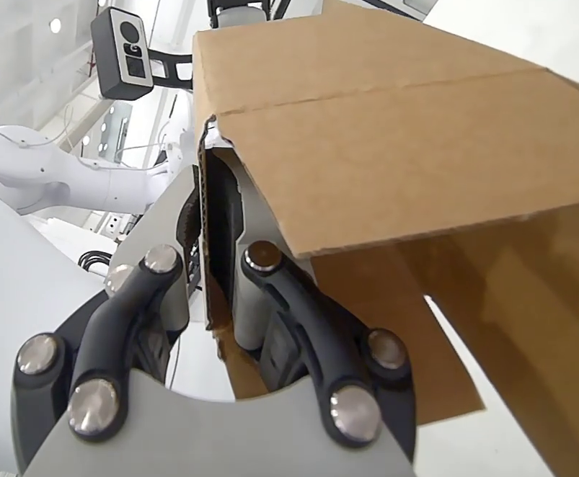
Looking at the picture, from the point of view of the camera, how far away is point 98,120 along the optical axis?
16.597 ft

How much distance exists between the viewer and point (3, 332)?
305mm

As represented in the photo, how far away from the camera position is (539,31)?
0.346m

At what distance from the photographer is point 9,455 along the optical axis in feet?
1.017

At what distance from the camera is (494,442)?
11.44 inches

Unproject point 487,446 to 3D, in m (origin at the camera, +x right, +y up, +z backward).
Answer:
(0.142, -0.151, -0.295)

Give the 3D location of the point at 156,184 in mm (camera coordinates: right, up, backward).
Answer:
(-215, 81, -521)

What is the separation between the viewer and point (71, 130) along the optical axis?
4.775 meters

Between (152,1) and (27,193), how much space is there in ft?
23.732

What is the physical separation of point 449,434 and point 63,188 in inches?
21.11

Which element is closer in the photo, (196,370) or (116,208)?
(196,370)

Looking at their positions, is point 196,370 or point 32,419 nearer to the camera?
point 32,419

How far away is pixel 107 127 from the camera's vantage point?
16.846 ft

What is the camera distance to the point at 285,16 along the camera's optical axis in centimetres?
78.1

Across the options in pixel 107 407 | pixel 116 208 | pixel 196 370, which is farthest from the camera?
pixel 116 208

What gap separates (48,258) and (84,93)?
6.206m

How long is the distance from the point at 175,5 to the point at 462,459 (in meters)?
7.654

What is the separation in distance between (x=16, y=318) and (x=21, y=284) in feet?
0.110

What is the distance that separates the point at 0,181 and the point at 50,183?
6.3 centimetres

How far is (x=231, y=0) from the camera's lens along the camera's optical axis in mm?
237

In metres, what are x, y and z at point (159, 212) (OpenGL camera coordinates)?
(-0.039, 0.007, -0.099)

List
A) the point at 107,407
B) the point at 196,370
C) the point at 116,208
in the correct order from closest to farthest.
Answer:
the point at 107,407
the point at 196,370
the point at 116,208
